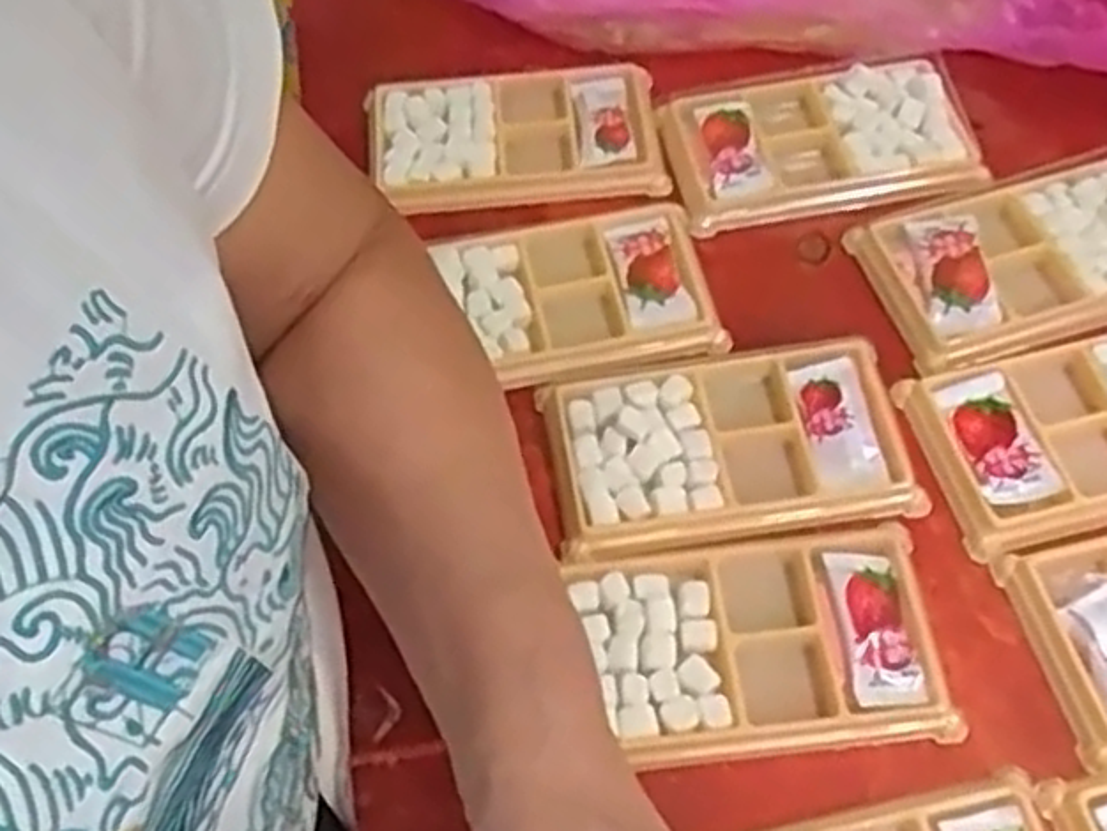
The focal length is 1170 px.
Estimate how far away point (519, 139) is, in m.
0.542
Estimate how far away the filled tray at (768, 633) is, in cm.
41.5
